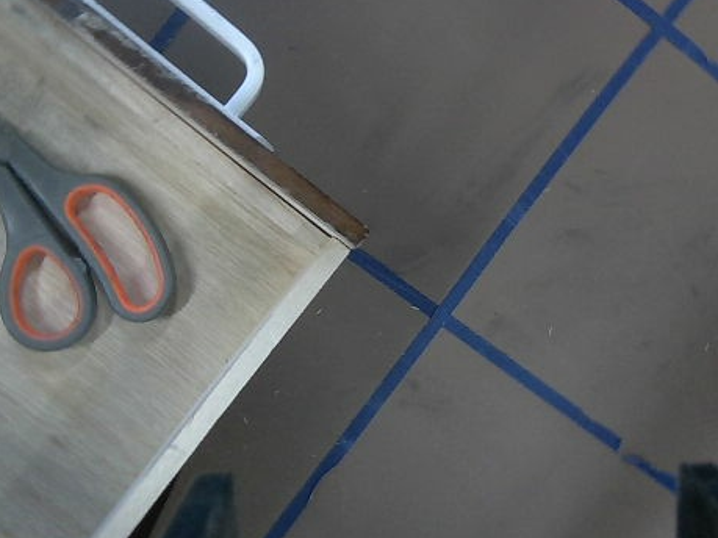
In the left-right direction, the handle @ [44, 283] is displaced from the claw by 17.7 centimetres left.
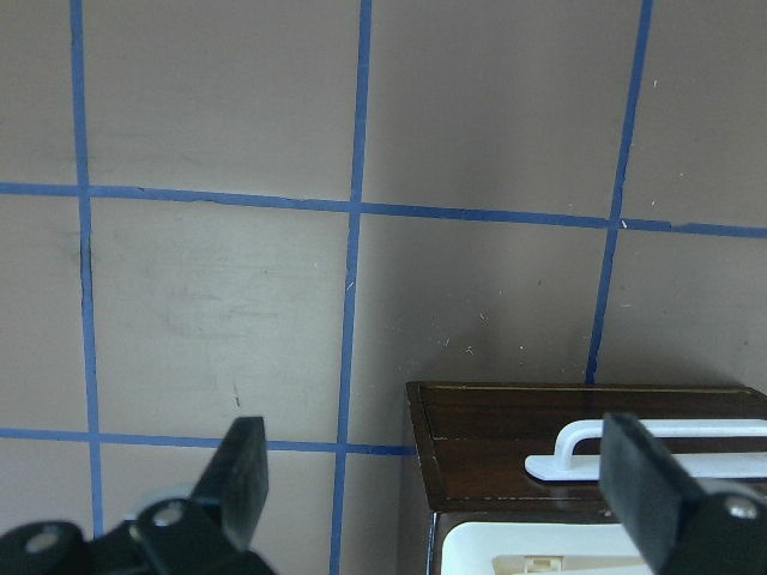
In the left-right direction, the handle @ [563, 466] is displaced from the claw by 10.0 centimetres right.
